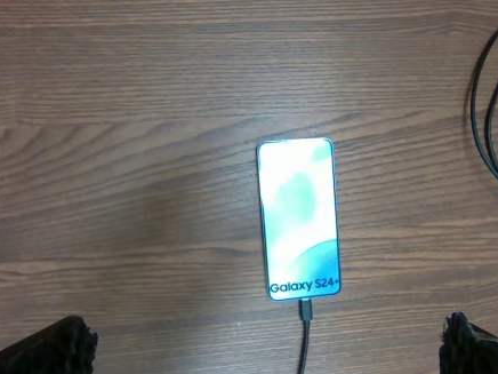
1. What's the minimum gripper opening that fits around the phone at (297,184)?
roughly 0.075m
